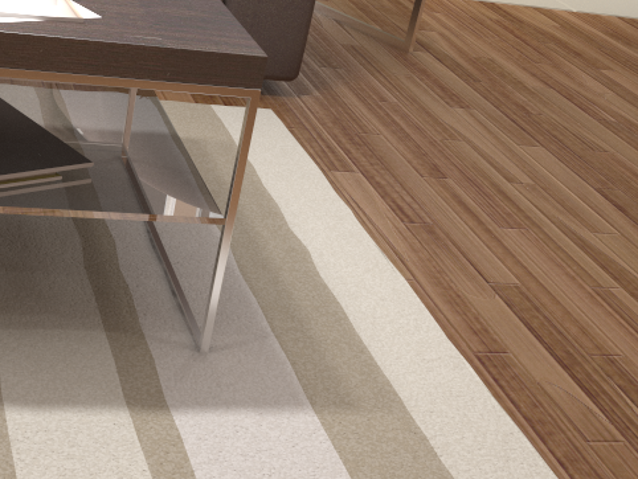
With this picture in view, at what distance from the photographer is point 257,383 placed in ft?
6.64

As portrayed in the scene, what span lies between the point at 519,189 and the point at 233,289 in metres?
1.14

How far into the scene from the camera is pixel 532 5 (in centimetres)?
531

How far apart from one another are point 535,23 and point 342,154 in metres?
2.15

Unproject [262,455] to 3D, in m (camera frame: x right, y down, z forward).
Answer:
(-0.09, 0.34, 1.83)

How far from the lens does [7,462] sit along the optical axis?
1672 mm

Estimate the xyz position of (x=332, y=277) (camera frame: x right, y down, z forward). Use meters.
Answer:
(0.03, 0.08, 2.46)

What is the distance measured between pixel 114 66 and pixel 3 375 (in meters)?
0.53

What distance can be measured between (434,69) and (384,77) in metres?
0.28

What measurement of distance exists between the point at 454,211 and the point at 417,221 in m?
0.15

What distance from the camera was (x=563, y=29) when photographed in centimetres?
501

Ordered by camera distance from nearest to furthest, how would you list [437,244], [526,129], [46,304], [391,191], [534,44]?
1. [46,304]
2. [437,244]
3. [391,191]
4. [526,129]
5. [534,44]

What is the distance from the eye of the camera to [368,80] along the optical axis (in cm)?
382

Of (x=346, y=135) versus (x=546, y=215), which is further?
(x=346, y=135)

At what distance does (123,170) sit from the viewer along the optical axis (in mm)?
2066

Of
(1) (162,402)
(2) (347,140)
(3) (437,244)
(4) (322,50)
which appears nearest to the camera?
(1) (162,402)

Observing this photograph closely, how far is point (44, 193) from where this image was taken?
6.25 ft

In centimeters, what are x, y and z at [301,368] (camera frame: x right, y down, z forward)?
(-3, 23, 209)

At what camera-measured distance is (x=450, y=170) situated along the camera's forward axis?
3214 mm

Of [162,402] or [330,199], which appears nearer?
[162,402]

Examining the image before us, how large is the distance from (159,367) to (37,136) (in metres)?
0.47

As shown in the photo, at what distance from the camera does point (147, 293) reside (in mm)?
2222

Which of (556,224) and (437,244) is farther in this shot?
(556,224)
